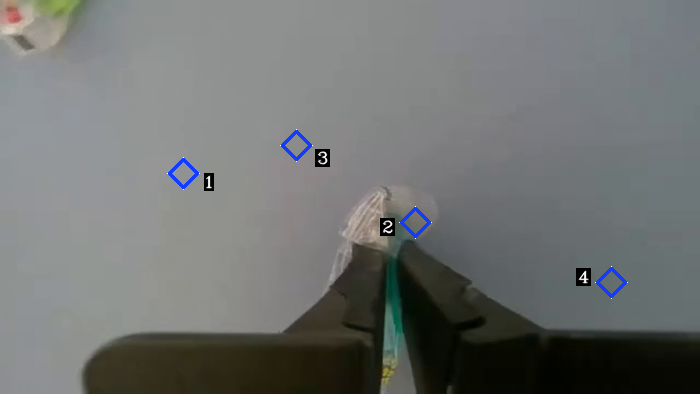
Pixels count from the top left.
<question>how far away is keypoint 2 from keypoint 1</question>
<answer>Roughly 9.4 cm</answer>
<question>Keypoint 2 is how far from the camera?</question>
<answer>Roughly 11.8 cm</answer>
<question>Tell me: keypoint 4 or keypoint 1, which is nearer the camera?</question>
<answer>Keypoint 4</answer>
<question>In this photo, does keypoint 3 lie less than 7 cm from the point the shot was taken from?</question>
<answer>No</answer>
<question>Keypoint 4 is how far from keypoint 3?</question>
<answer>Roughly 11.0 cm</answer>
